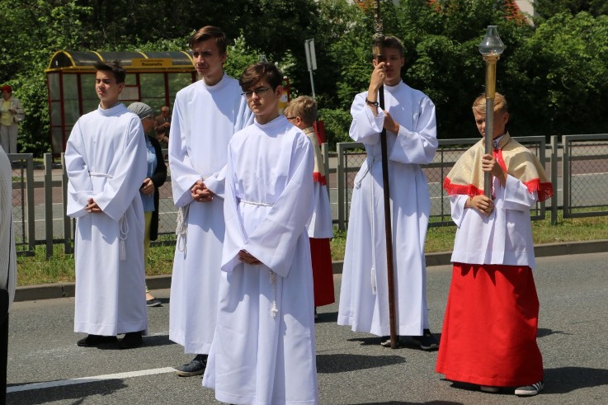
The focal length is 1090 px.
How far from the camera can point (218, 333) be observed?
5.79m

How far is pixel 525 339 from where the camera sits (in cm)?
650

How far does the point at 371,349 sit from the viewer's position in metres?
7.98

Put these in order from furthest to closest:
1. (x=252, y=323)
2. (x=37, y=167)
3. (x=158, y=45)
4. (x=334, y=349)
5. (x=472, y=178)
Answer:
(x=158, y=45)
(x=37, y=167)
(x=334, y=349)
(x=472, y=178)
(x=252, y=323)

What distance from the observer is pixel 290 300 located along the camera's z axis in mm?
5683

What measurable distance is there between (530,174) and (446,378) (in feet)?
4.45

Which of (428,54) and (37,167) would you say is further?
(428,54)

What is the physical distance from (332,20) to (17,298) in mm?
32513

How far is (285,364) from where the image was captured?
5.63 m

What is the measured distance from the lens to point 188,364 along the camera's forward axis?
7.16m

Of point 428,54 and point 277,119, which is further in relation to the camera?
point 428,54

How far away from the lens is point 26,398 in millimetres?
6608

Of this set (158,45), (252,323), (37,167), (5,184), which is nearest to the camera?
(5,184)

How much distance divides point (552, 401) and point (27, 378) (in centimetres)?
336

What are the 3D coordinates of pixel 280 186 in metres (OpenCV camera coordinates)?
(-0.12, -0.09, 5.74)

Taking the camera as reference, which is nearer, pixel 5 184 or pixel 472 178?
pixel 5 184

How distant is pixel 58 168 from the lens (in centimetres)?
1320

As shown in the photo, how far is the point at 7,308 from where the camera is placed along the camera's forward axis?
4.39 meters

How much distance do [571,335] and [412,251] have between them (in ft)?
4.75

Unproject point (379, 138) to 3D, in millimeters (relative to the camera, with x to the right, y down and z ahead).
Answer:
(544, -466, 7907)

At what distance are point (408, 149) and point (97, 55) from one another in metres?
20.5

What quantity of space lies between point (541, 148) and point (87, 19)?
22227mm

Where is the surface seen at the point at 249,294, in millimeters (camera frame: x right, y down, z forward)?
(-286, 485, 5732)
